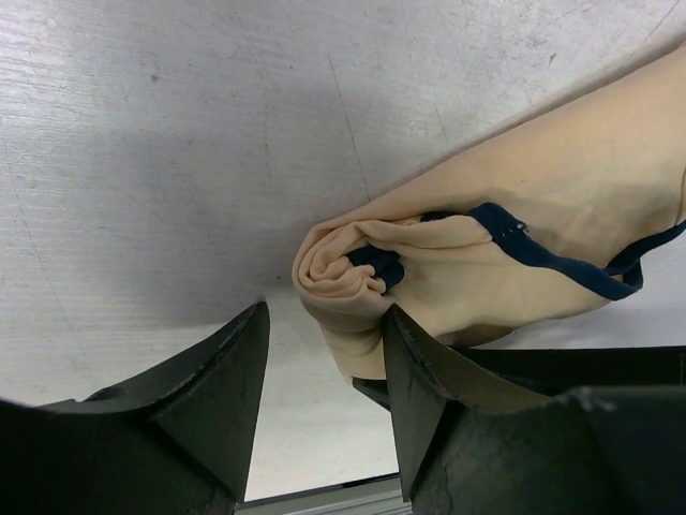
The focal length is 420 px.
Of the surface at (384, 285) and the surface at (187, 17), which sits deeper in the scene?
Answer:
surface at (384, 285)
Of the surface at (626, 365) and the surface at (277, 67), which sits deeper in the scene?
Answer:
surface at (626, 365)
Of the surface at (526, 379) and the surface at (39, 47), which sits deeper in the scene?
Answer:
surface at (526, 379)
Need depth of the surface at (509, 168) from the camera. (Unit: millimetres) Just the number.
Answer:
133
Kindly provide the distance between the surface at (39, 47) and the surface at (509, 168). (Unit: millimetres) Just the number.
Answer:
125
Between the surface at (277, 67) and the surface at (626, 365), how far is it, in millimetres? Just the number.
Answer:
139
